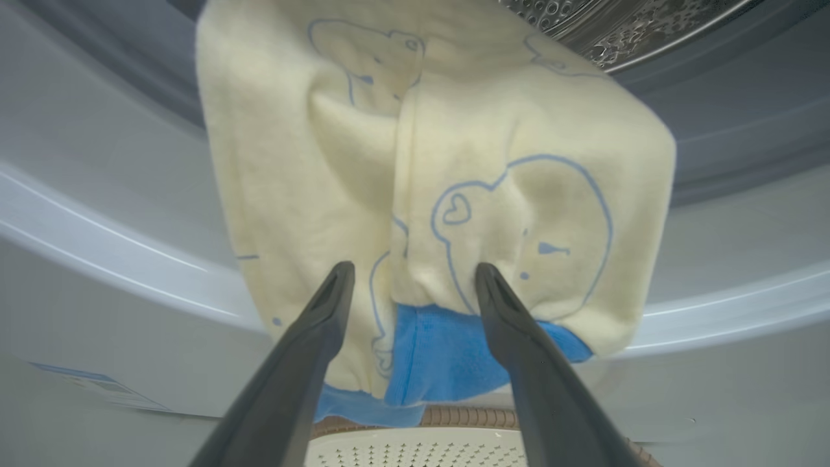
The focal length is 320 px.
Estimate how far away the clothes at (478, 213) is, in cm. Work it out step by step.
Actual span ≈ 13.2 cm
Edge pixels: (224, 213), (666, 213)
Apparent span = 666 − 224 = 442 px
Distance = focal length × actual span ÷ apparent span = 320 × 13.2 ÷ 442 = 9.6 cm
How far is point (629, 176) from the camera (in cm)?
9.1
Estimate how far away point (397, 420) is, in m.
0.156
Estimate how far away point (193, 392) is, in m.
0.256
